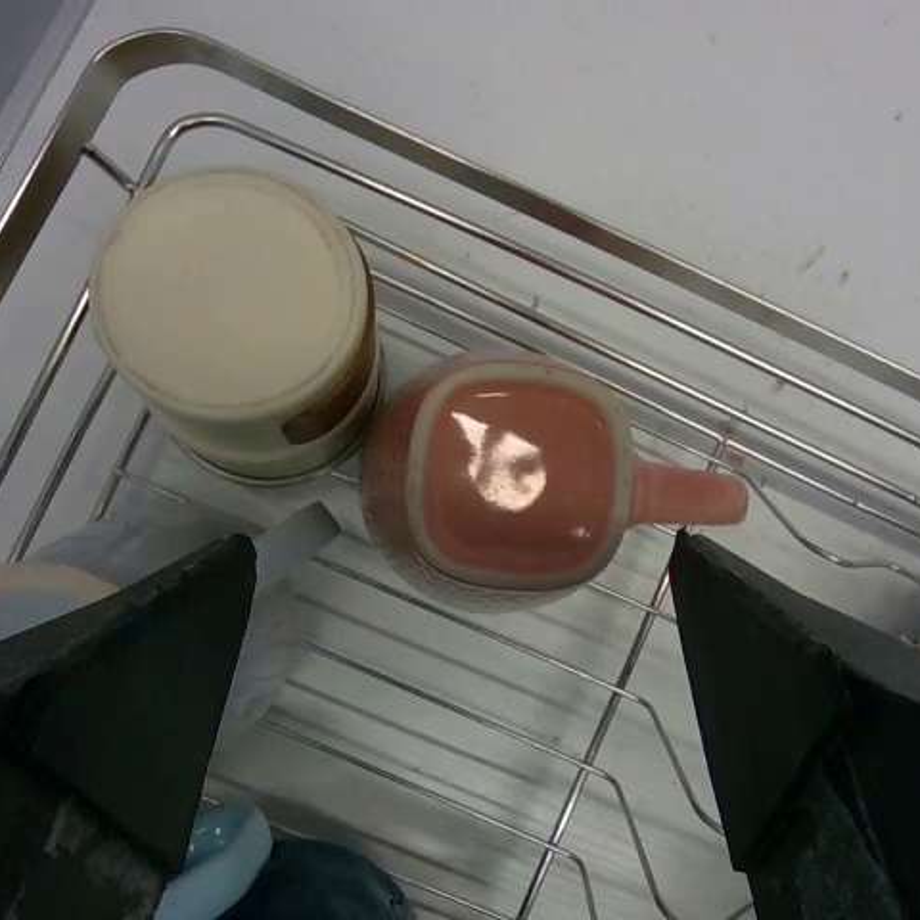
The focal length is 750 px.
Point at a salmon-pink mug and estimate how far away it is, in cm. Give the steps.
Location: (508, 480)
Endpoints: (492, 353), (587, 579)
Apparent size = √((587 − 492)² + (579 − 353)²) = 245 px
Physical size ≈ 5.4 cm
Distance from the camera = focal length × physical size ÷ apparent size = 750 × 5.4 ÷ 245 = 16.5 cm
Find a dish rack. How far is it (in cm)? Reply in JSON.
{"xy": [512, 761], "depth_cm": 29.0}
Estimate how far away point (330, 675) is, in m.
0.283
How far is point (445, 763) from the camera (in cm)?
28.7
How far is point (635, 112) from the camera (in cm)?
30.8
